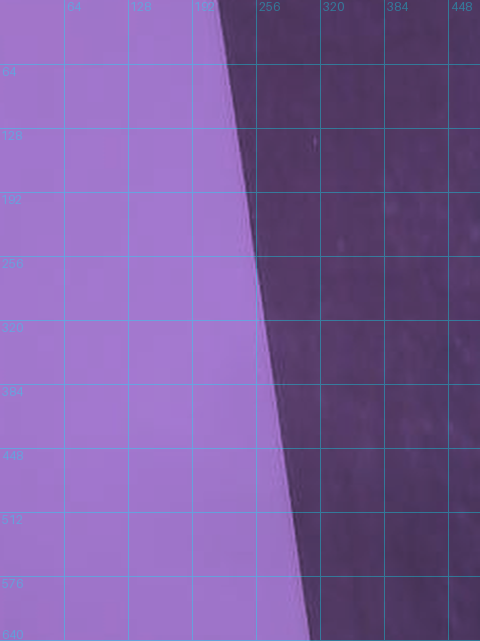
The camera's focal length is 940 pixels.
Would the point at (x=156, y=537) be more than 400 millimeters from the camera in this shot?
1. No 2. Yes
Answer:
2.
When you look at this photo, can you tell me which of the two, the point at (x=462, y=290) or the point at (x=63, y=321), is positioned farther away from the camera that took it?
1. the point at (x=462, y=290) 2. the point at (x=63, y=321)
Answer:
2.
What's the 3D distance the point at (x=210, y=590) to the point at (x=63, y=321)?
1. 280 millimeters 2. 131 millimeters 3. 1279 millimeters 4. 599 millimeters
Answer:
1.
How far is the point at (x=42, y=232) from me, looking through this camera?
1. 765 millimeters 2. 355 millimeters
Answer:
1.
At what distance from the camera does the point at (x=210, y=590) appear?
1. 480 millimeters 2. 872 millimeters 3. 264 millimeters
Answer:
2.
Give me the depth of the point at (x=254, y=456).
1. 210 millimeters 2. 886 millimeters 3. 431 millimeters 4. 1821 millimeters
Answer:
2.
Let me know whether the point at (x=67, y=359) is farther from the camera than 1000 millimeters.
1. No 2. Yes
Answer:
1.
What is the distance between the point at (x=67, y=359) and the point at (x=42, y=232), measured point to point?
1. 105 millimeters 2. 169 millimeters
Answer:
1.
